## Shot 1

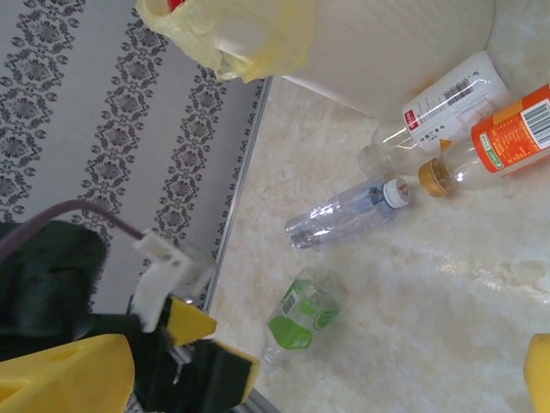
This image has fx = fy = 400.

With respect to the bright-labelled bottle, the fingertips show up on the left side of the frame.
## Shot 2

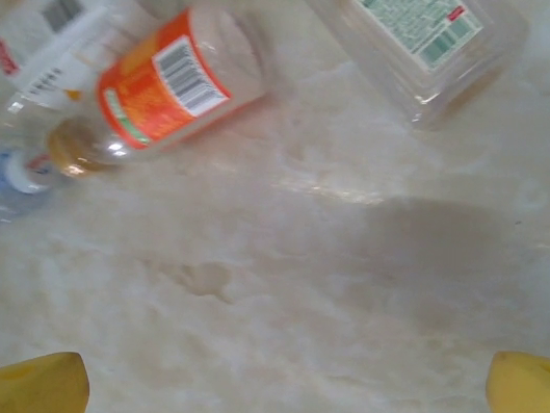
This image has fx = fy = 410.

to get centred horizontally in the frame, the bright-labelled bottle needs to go right.
